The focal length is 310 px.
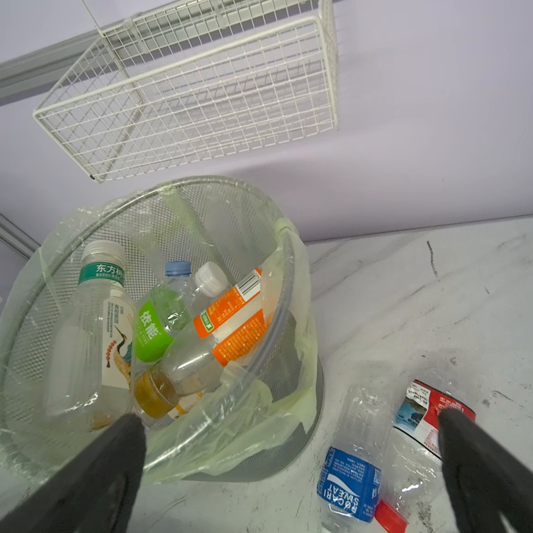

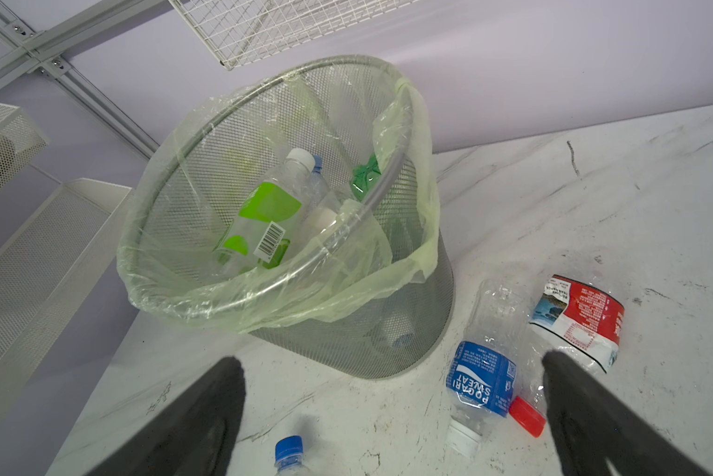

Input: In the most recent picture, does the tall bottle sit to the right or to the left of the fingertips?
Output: right
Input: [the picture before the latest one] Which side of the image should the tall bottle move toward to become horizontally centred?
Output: right
